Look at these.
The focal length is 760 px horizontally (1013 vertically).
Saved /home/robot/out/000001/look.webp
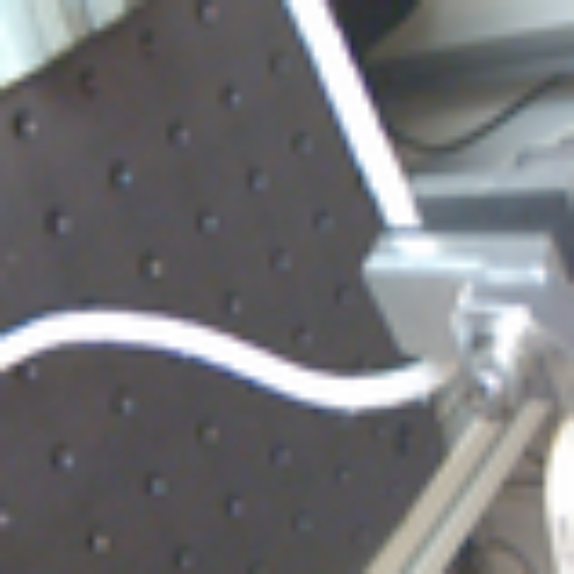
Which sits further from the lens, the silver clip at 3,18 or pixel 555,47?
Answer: pixel 555,47
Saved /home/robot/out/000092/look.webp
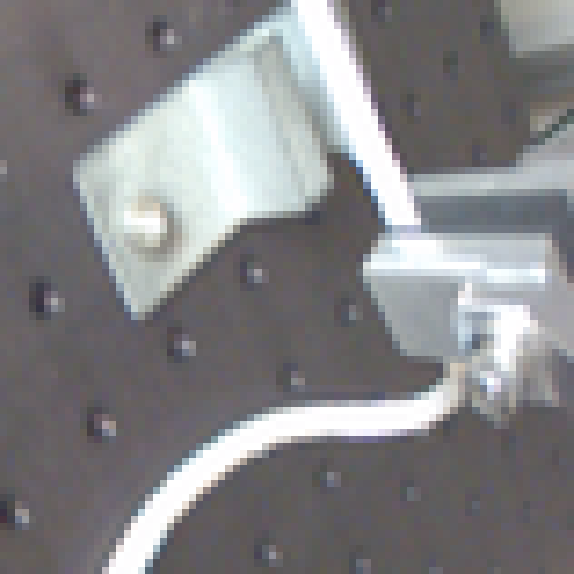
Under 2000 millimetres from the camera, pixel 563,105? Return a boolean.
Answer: true
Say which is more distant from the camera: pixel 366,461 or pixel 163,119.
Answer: pixel 366,461
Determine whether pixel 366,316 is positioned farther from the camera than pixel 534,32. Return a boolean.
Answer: false
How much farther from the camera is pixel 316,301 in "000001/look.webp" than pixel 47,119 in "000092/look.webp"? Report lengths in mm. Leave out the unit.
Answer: 138
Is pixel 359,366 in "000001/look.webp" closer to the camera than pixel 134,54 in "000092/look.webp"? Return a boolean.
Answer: false
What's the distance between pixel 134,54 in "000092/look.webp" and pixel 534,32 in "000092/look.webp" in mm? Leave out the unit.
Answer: 952
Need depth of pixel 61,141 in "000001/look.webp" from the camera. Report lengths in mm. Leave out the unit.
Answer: 229
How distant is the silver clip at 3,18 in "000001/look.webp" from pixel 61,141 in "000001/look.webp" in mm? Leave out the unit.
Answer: 35
